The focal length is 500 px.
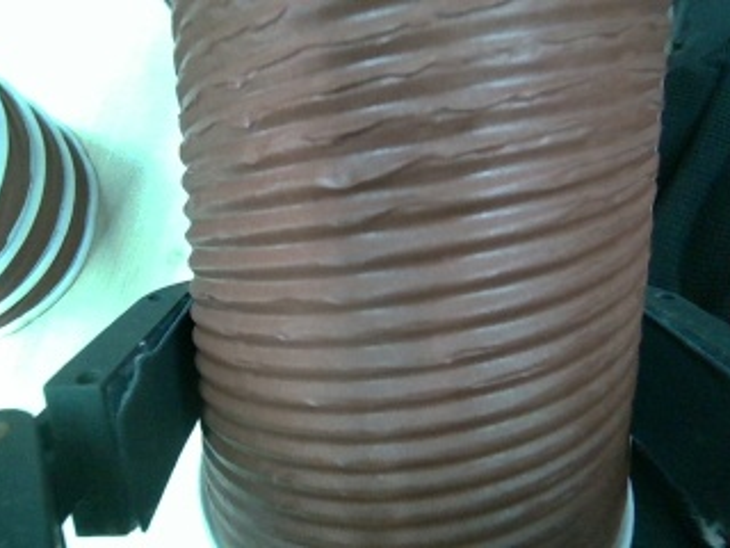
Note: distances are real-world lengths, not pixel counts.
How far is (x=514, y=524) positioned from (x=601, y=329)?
0.026 m

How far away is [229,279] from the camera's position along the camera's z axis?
0.064m

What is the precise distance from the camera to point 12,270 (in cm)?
14.4

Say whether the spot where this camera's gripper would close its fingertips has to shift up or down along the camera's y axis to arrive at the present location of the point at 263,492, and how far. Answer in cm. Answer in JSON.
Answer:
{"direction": "down", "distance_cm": 2.1}

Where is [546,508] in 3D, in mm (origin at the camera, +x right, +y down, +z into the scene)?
(23, 30, 63)

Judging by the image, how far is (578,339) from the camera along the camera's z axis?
60 millimetres

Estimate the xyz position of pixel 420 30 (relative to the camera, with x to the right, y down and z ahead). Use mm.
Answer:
(6, -24, 49)

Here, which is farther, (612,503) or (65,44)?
(65,44)

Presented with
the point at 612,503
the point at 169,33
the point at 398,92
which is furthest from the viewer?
the point at 169,33

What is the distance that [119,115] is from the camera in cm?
18.1

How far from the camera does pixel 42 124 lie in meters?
0.155

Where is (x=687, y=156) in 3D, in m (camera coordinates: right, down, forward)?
(0.151, -0.055, 0.232)

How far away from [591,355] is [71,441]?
6.7cm

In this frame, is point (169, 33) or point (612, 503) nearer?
point (612, 503)

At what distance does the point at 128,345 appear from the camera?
0.070m

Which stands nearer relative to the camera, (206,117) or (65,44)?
(206,117)

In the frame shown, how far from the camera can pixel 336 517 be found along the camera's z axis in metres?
0.061

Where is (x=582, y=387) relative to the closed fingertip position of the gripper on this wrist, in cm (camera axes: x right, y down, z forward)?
(1.9, 0.6, -5.2)

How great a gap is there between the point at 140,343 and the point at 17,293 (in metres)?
0.108

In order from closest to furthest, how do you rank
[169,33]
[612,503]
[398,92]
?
1. [398,92]
2. [612,503]
3. [169,33]

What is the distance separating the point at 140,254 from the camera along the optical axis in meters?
0.168

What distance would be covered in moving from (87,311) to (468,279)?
0.153 meters

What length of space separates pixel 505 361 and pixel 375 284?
0.057 feet

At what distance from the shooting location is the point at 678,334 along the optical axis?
70 millimetres

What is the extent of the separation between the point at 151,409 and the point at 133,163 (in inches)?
5.19

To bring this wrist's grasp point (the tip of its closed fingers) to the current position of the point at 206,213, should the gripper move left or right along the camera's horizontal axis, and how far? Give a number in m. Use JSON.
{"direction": "left", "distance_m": 0.029}

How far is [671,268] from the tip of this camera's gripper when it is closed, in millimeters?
167
